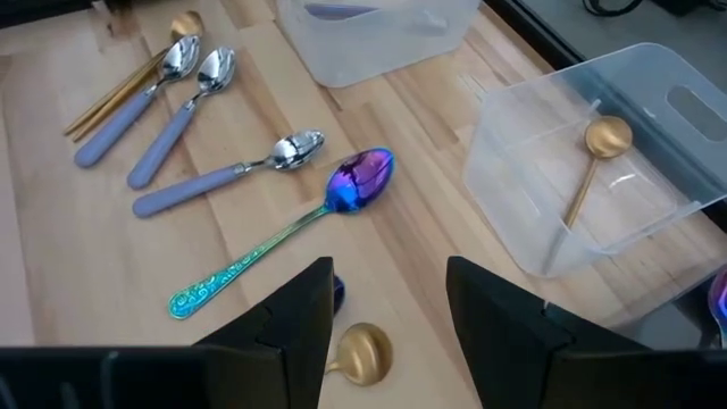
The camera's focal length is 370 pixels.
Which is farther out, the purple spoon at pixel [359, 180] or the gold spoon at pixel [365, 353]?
The purple spoon is the farther one.
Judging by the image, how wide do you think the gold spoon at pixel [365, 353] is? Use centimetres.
That'd be about 3.7 cm.
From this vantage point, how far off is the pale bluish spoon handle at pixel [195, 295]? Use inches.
Roughly 10.5 in from the viewpoint.
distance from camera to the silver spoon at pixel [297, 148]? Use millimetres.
I'd say 318 mm.
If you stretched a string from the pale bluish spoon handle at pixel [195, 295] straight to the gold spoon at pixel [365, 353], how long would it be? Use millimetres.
They're about 129 mm apart.
